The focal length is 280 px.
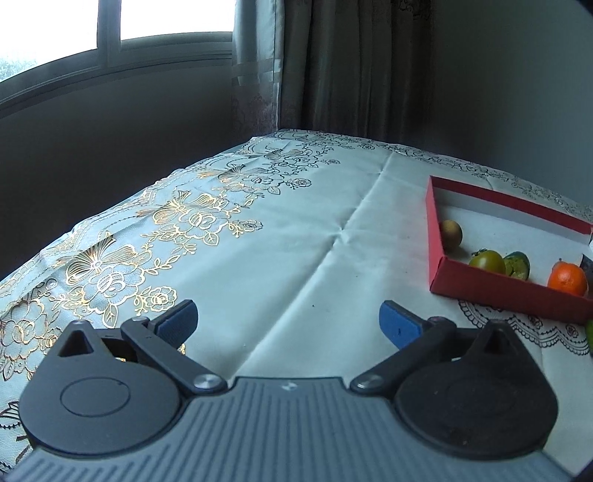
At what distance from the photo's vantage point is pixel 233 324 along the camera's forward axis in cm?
16.9

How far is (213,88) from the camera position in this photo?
0.701 m

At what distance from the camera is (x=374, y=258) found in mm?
228

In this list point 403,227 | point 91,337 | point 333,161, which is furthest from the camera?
point 333,161

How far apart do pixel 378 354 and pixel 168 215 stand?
252mm

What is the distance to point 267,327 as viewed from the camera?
0.168 meters

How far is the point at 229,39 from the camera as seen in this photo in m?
0.650

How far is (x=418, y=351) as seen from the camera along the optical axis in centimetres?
7.2

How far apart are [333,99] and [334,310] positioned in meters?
0.710

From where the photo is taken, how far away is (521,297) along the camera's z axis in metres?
0.155

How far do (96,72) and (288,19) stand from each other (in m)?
0.513

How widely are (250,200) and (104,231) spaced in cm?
17.5

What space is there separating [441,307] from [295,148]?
40.2 cm

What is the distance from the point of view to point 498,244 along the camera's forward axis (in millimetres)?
243

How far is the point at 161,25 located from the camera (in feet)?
1.768

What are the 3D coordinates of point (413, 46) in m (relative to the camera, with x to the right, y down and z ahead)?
(0.530, -0.808, 0.892)

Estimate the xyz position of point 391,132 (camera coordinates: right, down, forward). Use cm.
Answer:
(44.2, -44.4, 107.5)

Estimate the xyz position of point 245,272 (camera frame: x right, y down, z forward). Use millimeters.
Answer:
(-34, 29, 213)

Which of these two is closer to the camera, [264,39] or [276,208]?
[276,208]

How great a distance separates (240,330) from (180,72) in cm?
73.9

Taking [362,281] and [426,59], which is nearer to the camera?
[362,281]

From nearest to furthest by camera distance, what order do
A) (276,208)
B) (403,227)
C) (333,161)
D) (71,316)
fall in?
(71,316) → (403,227) → (276,208) → (333,161)
